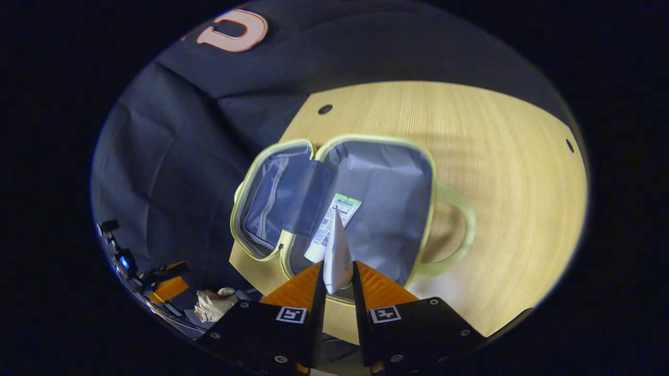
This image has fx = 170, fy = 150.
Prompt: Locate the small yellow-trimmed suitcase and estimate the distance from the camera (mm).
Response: (366,177), 328 mm

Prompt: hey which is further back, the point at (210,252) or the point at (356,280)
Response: the point at (210,252)

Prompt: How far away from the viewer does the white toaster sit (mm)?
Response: I can't find the white toaster in this picture.

